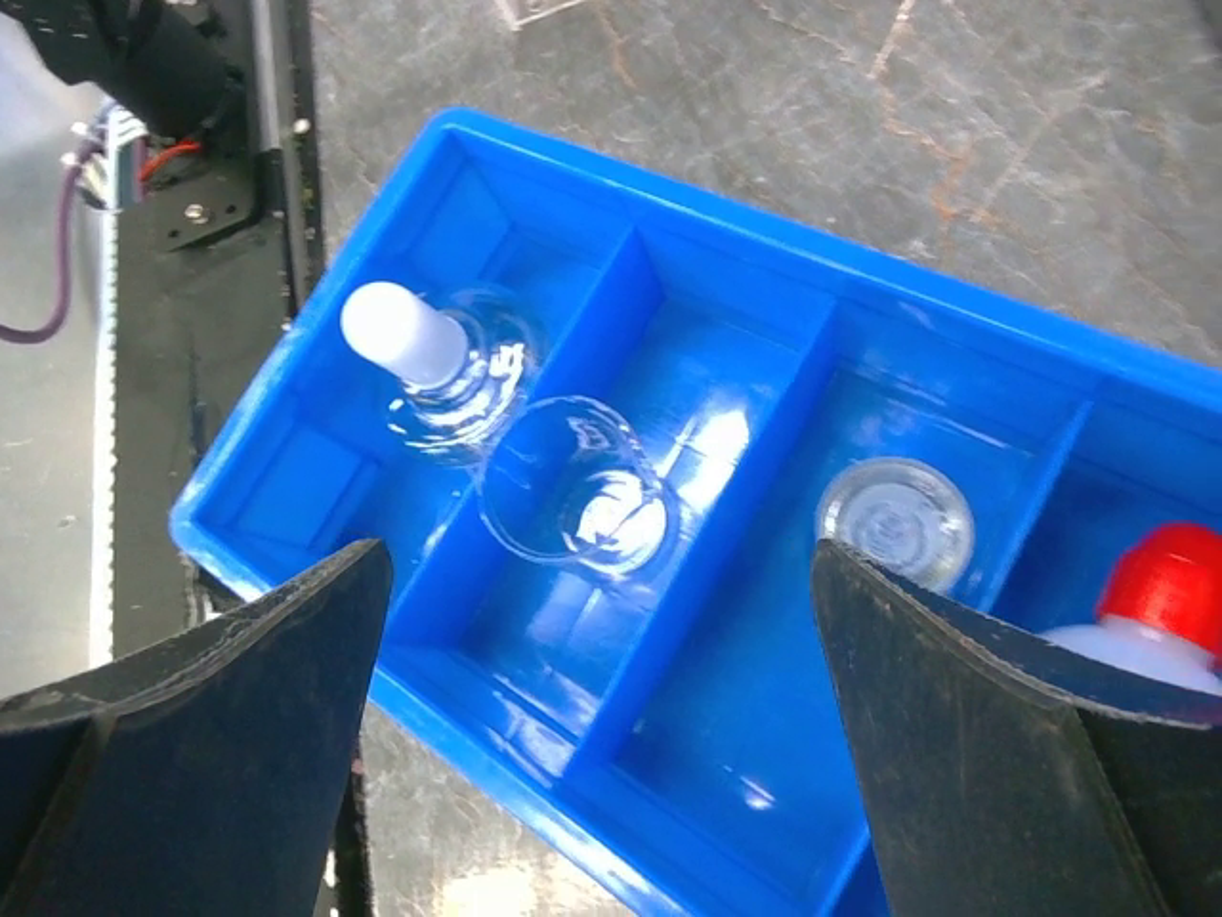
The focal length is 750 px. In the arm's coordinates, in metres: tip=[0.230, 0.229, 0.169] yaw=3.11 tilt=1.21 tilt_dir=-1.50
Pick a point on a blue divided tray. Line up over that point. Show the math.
Blue divided tray: at (659, 734)
Spot straight below the gripper: (704, 638)
Gap right in the image ≈ -0.019 m
Gap up in the image ≈ -0.035 m
Image right, in the arm's axes = (cos(yaw), sin(yaw)) = (cos(3.11), sin(3.11)) = (-1.000, 0.032)
Image up, in the arm's axes = (-sin(yaw), cos(yaw)) = (-0.032, -1.000)
Move = gap right × image right + gap up × image up = -0.019 × (-1.000, 0.032) + (-0.035) × (-0.032, -1.000) = (0.020, 0.034) m
New position = tip + move = (0.230, 0.229) + (0.020, 0.034) = (0.250, 0.263) m
Length of the move = √(0.020² + 0.034²) = 0.039 m
Lined up before the move (within 0.02 m)? 0.039 ≥ 0.02, so no
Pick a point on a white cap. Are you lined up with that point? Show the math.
White cap: at (388, 323)
Spot straight below the gripper: (704, 638)
Gap right in the image ≈ -0.086 m
Gap up in the image ≈ 0.094 m
Image right, in the arm's axes = (cos(yaw), sin(yaw)) = (cos(3.11), sin(3.11)) = (-1.000, 0.032)
Image up, in the arm's axes = (-sin(yaw), cos(yaw)) = (-0.032, -1.000)
Move = gap right × image right + gap up × image up = -0.086 × (-1.000, 0.032) + 0.094 × (-0.032, -1.000) = (0.083, -0.097) m
New position = tip + move = (0.230, 0.229) + (0.083, -0.097) = (0.313, 0.132) m
Length of the move = √(0.083² + (-0.097)²) = 0.128 m
Lined up (within 0.02 m)? 0.128 ≥ 0.02, so no
